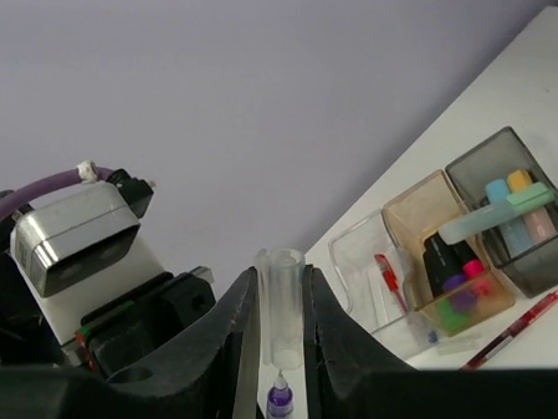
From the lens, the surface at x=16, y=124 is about 584 mm away.
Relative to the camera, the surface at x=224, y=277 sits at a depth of 750 mm.
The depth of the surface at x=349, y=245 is 601 mm.
